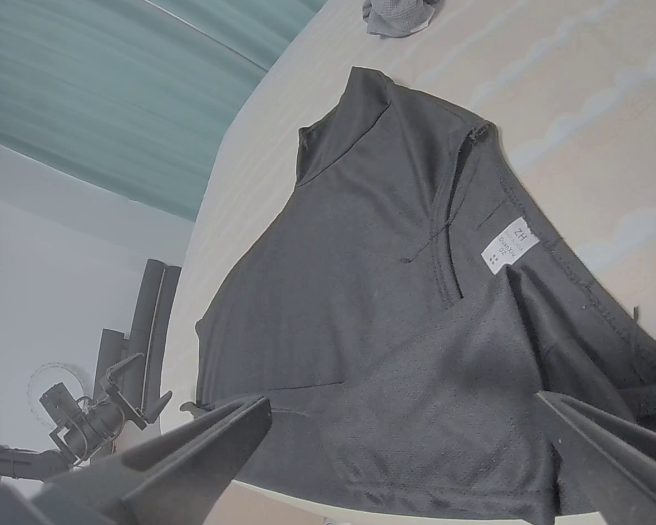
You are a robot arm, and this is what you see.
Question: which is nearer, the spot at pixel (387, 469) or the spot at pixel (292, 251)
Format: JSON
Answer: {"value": "spot at pixel (387, 469)"}

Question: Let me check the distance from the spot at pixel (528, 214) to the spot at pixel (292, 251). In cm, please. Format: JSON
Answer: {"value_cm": 25.0}

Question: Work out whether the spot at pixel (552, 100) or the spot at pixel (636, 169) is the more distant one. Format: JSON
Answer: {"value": "spot at pixel (552, 100)"}

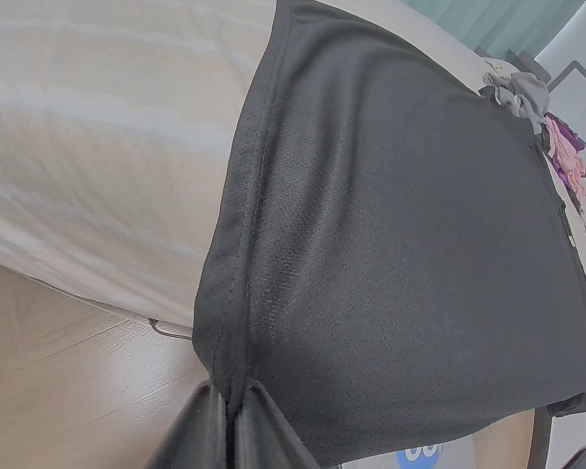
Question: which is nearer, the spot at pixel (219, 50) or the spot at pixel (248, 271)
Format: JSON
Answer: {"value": "spot at pixel (248, 271)"}

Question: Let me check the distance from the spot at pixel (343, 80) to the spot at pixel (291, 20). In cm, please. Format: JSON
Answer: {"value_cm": 9.0}

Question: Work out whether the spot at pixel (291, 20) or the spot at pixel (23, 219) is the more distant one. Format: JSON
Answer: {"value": "spot at pixel (291, 20)"}

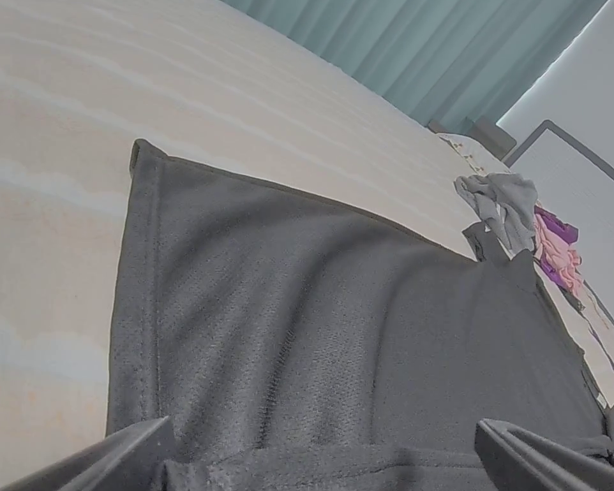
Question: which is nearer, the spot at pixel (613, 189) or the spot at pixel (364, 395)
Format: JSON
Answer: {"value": "spot at pixel (364, 395)"}

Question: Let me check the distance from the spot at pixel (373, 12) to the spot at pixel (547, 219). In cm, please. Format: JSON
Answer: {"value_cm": 121.5}

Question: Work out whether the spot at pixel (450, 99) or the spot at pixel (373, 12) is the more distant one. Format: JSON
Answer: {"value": "spot at pixel (450, 99)"}

